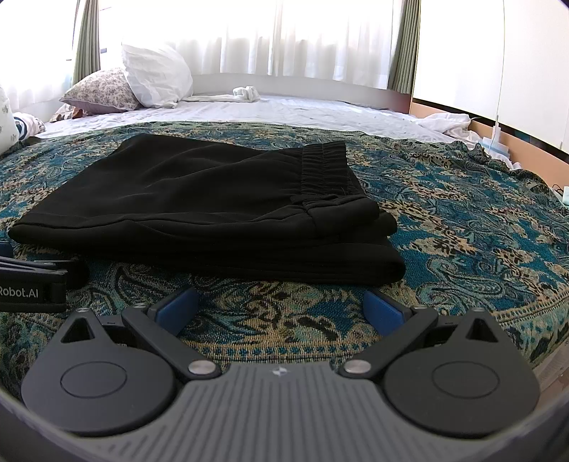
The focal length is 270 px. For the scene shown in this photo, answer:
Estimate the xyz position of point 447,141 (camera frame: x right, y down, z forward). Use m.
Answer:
(0.539, -0.293, 0.730)

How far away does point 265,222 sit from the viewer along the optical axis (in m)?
0.164

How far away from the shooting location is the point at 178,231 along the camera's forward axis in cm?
15.4

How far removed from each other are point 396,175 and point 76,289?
41.3 cm

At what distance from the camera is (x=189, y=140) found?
12.52 inches

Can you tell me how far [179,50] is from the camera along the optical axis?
1359 mm

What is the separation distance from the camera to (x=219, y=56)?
1415 mm

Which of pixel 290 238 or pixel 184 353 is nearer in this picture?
pixel 184 353

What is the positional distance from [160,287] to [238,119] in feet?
2.101

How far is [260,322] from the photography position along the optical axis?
0.133 meters

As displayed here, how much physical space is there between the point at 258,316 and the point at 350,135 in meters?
0.580

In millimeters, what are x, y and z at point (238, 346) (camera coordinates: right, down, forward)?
(-22, 55, 117)

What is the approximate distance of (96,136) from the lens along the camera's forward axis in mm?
501

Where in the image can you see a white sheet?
(284,110)

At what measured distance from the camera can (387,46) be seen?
141.3 centimetres

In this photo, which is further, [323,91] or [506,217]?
[323,91]

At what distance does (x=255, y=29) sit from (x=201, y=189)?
166.5 centimetres

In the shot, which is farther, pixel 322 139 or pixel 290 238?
pixel 322 139
